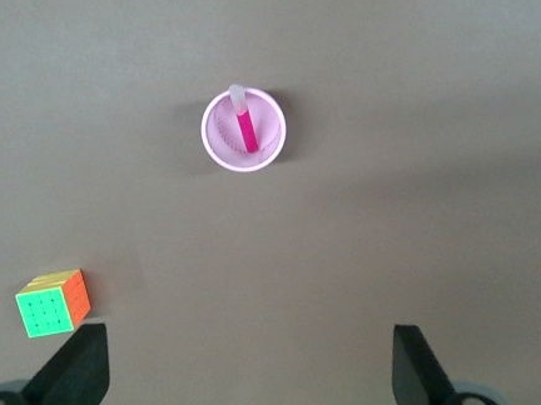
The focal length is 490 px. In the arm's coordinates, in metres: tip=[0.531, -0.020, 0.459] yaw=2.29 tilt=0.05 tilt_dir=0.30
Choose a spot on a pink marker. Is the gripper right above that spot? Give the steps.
Pink marker: pixel (237, 91)
Where the gripper would land: (280, 173)
Offset right in the picture ≈ -0.040 m
Offset up in the picture ≈ 0.100 m
Picture right, in the arm's axes = (cos(yaw), sin(yaw)) = (cos(2.29), sin(2.29)) = (-0.659, 0.752)
Picture up, in the arm's axes = (-sin(yaw), cos(yaw)) = (-0.752, -0.659)
Move = offset right × picture right + offset up × picture up = -0.040 × (-0.659, 0.752) + 0.100 × (-0.752, -0.659) = (-0.049, -0.096) m
Goal = tip + move = (0.531, -0.020) + (-0.049, -0.096) = (0.482, -0.116) m
Length of the move = √((-0.049)² + (-0.096)²) = 0.108 m
Lined up (within 0.02 m)? 0.108 ≥ 0.02, so no
